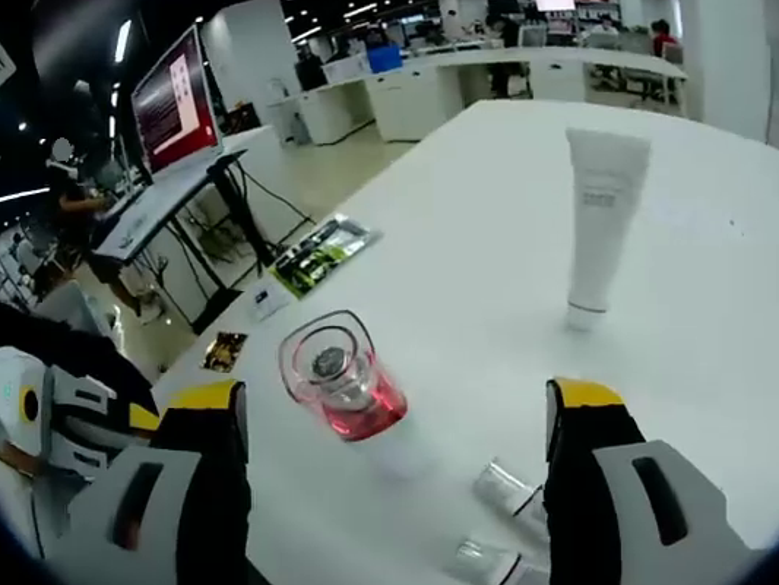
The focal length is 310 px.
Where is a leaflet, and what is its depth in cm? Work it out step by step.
Position in the image: (314, 256)
Opposite edges: (282, 283), (358, 223)
Size in pixels = sqrt((358 - 282)**2 + (283 - 223)**2) = 97 px
True size ~ 15.3 cm
Depth = focal length * true size / size in pixels = 310 * 15.3 / 97 = 48.9 cm
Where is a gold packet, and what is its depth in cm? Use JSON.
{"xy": [225, 347], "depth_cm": 35.4}
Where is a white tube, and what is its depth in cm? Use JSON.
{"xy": [601, 218], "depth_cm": 17.8}
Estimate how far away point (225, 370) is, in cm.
32.2
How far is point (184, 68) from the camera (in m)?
0.371
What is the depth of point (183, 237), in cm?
125.3
